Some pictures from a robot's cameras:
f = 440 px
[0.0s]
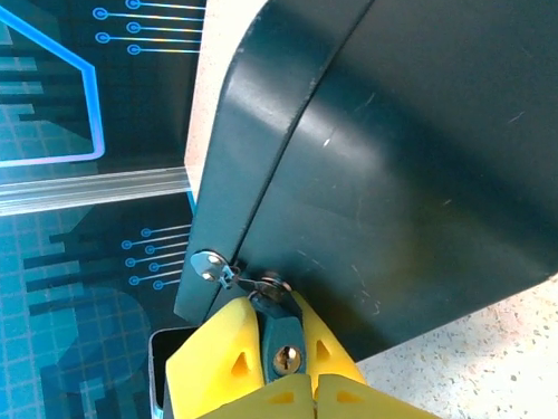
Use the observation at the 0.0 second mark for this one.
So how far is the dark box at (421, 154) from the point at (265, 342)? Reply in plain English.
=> Straight-line distance, the dark box at (421, 154) to the point at (265, 342): 6.8 cm.
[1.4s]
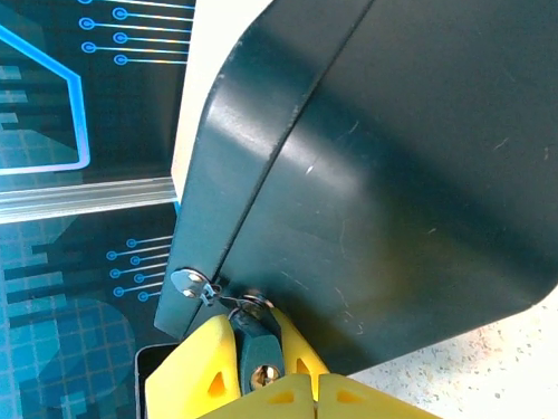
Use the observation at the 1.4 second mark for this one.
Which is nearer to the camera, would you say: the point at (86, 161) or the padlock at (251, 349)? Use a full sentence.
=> Of the point at (86, 161) and the padlock at (251, 349), nearest the camera position is the padlock at (251, 349).
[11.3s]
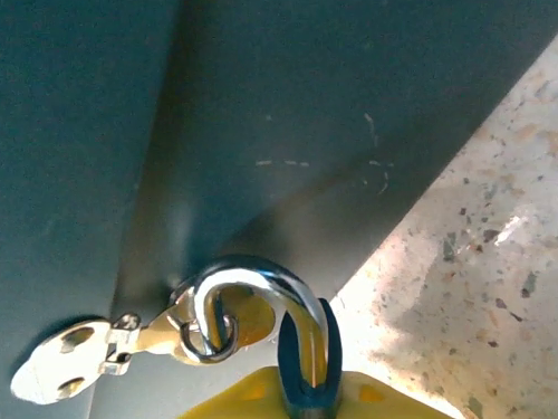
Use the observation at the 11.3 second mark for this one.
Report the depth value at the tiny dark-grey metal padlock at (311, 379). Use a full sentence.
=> The tiny dark-grey metal padlock at (311, 379) lies at roughly 7.4 cm from the camera.
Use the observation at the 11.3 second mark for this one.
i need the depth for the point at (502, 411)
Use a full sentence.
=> The distance from the camera to the point at (502, 411) is 7.9 cm.
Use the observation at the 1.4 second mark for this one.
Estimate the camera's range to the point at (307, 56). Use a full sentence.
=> The z-distance from the camera to the point at (307, 56) is 7.8 cm.
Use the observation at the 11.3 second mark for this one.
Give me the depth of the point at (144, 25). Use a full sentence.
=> Along the camera's viewing axis, the point at (144, 25) is 4.4 cm out.
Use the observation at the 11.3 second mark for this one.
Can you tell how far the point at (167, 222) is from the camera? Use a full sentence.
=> The distance from the camera to the point at (167, 222) is 6.6 cm.
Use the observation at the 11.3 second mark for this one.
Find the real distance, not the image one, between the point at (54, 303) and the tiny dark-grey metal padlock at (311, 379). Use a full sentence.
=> The segment joining the point at (54, 303) and the tiny dark-grey metal padlock at (311, 379) has a length of 4.2 cm.
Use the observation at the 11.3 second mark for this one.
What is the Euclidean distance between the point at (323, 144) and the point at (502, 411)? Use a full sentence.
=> distance from the point at (323, 144) to the point at (502, 411) is roughly 6.3 cm
